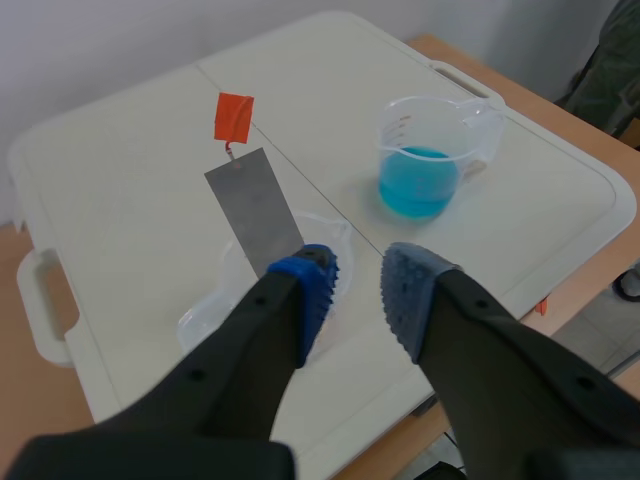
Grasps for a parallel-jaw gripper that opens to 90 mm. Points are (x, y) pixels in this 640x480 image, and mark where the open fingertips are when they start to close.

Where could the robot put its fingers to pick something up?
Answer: [[210, 176], [263, 112]]

